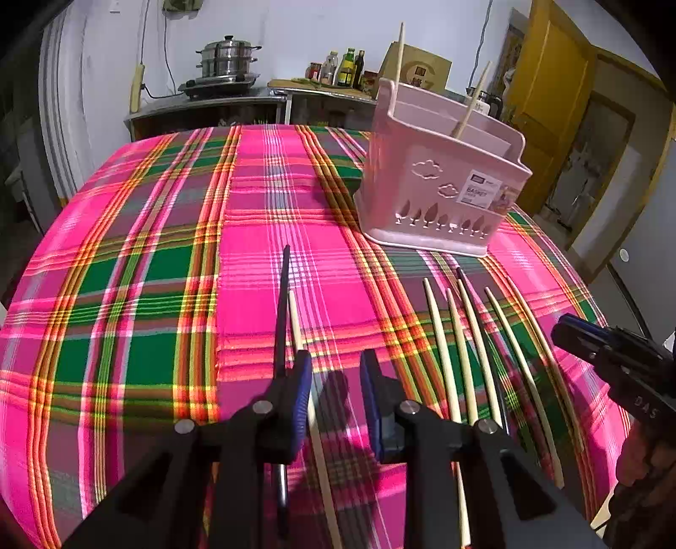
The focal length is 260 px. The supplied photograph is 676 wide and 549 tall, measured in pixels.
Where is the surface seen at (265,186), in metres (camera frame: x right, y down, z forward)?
(-0.076, -0.116, 0.267)

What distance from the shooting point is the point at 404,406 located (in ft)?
0.257

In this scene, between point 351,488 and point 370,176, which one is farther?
point 370,176

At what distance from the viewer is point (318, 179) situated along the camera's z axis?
0.969 ft

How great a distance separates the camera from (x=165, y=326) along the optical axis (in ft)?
0.462

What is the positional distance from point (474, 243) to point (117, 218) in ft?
1.252

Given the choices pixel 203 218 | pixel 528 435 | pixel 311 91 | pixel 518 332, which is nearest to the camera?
pixel 528 435

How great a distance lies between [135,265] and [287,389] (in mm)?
173

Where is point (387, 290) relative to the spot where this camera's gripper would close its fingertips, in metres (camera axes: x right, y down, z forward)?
(0.041, -0.035, 0.062)

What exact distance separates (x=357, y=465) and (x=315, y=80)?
1.350m

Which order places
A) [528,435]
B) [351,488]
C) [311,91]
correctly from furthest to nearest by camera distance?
[311,91], [528,435], [351,488]

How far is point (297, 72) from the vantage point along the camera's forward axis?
41.37 inches

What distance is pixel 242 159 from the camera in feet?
1.014

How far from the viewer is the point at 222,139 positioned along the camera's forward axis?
1.189ft

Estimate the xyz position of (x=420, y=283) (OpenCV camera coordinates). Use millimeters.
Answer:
(70, -6, 203)

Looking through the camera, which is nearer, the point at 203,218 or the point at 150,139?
the point at 203,218

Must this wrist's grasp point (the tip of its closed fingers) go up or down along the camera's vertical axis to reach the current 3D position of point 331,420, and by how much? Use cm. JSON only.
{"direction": "down", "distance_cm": 3.5}

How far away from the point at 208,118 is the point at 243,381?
1.282m

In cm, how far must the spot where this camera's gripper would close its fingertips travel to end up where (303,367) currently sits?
2.7

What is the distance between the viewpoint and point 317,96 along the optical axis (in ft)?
2.833

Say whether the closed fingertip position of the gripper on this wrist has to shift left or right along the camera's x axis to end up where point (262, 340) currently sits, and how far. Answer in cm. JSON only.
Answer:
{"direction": "left", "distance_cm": 4.2}

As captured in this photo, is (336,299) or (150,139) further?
(150,139)

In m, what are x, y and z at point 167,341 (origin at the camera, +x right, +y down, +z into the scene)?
(-0.103, 0.032, 0.135)

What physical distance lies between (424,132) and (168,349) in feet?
0.730

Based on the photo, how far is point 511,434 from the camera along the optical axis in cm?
12.7

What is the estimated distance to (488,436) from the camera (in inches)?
2.37

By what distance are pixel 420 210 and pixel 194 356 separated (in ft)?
0.673
